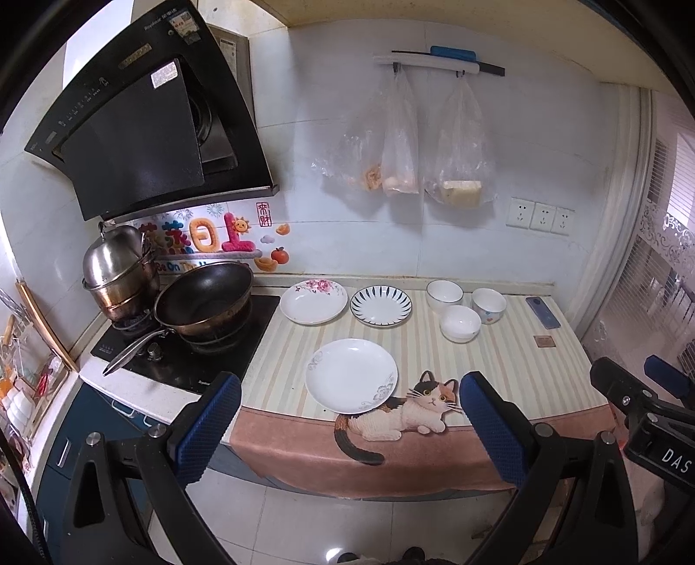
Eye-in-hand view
**Question:** Quick one: is the pink-flowered plate under 10 centimeters wide? (Y/N)
**Answer:** N

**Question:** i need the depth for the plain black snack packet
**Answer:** not visible

**Question:** Do you have the striped counter cloth in sight? (Y/N)
**Answer:** Y

**Question:** Where in the image can you see the wok?
**Answer:** (x=204, y=300)

**Question:** Locate a phone and estimate the distance from the camera (centimetres).
**Answer:** (x=543, y=312), 70.0 centimeters

